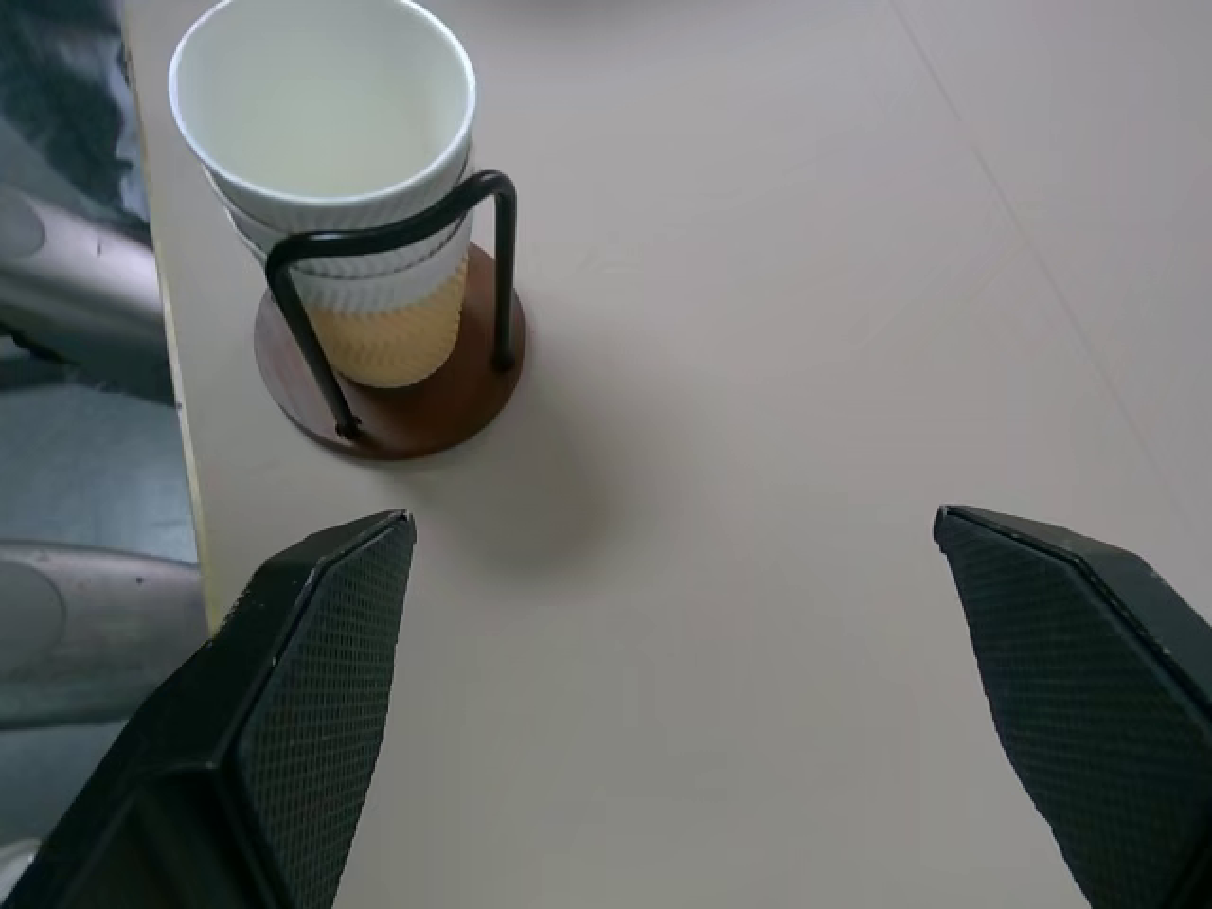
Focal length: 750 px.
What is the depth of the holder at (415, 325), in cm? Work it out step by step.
Real size ≈ 10.5 cm
Opposite edges: (264, 376), (514, 293)
Apparent size = √((514 − 264)² + (376 − 293)²) = 263 px
Depth = focal length × real size ÷ apparent size = 750 × 10.5 ÷ 263 = 29.9 cm
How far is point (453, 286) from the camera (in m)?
0.257
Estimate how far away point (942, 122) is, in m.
0.399
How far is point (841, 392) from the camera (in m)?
0.329
